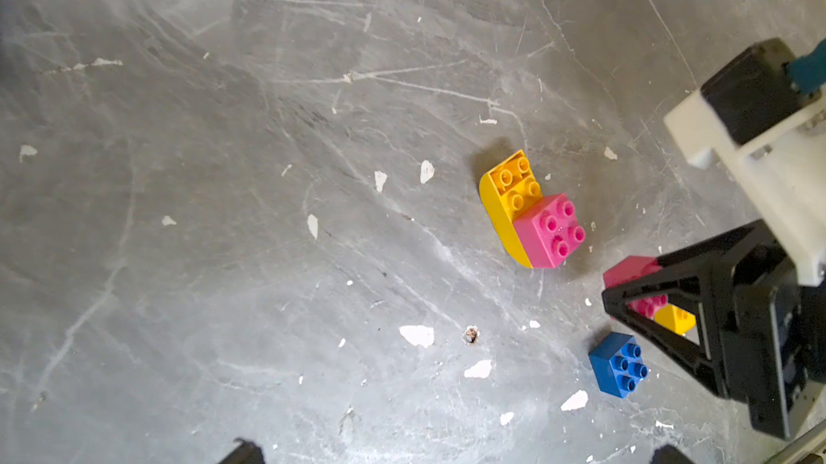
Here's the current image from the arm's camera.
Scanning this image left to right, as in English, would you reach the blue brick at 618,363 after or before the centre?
After.

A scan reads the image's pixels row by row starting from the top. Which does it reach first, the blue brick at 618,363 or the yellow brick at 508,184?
The yellow brick.

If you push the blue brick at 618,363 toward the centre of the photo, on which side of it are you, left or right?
Right.

